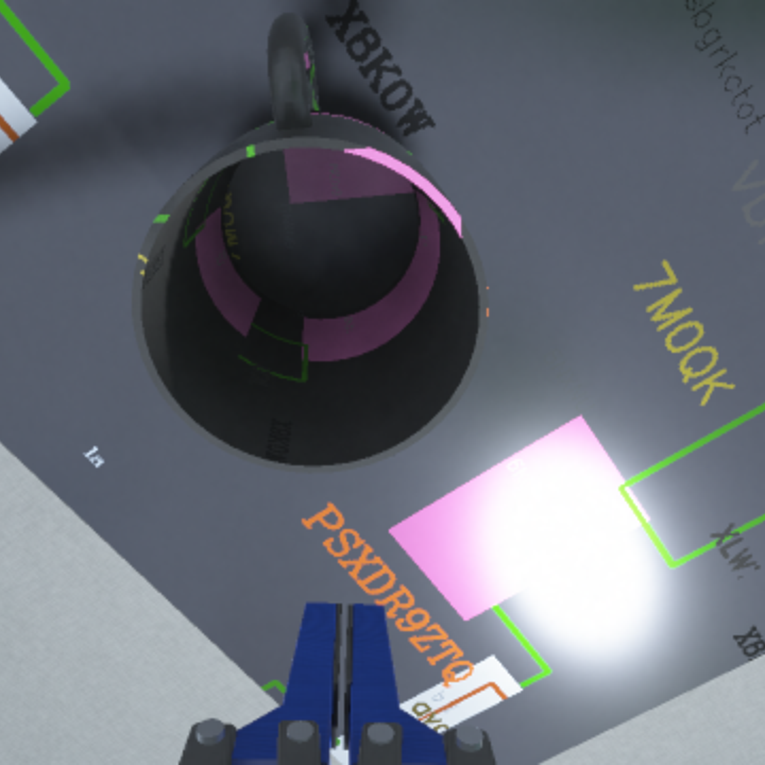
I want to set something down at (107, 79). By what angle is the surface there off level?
0°.
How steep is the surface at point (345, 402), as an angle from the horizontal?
88°.
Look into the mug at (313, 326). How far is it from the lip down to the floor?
111 mm.
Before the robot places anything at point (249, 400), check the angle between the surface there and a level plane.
89°.
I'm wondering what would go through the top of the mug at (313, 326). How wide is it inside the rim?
90 mm.
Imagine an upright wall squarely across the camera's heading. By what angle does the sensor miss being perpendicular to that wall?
25°.
